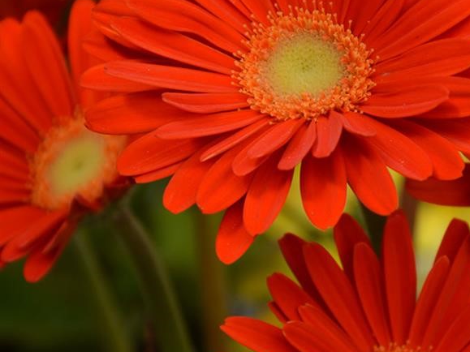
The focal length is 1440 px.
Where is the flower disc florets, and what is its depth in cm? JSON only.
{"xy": [303, 65], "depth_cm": 30.8}
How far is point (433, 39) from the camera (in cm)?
27.8
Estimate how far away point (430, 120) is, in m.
0.274
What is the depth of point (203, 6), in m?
0.292
